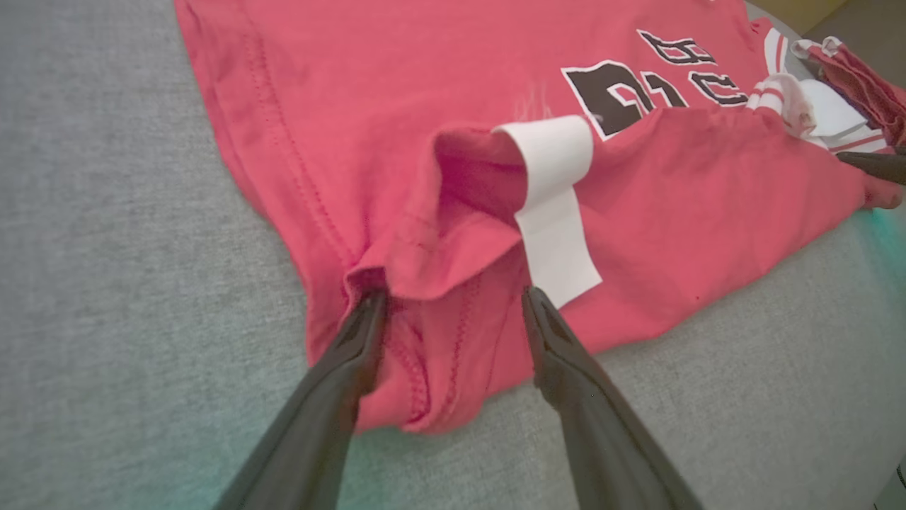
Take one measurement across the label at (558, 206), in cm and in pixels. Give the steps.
True span: about 5.6 cm
Endpoints: (542, 120), (576, 297)
Span in pixels = sqrt((576 - 542)^2 + (297 - 120)^2) = 180 px
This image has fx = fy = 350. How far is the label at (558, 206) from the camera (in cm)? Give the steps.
Distance from the camera = focal length * true span / span in pixels = 350 * 5.6 / 180 = 10.9 cm
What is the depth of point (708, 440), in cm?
13.0
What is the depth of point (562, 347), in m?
0.080
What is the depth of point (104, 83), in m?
0.096
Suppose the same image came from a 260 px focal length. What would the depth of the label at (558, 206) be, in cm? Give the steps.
Distance from the camera = focal length * true span / span in pixels = 260 * 5.6 / 180 = 8.1 cm
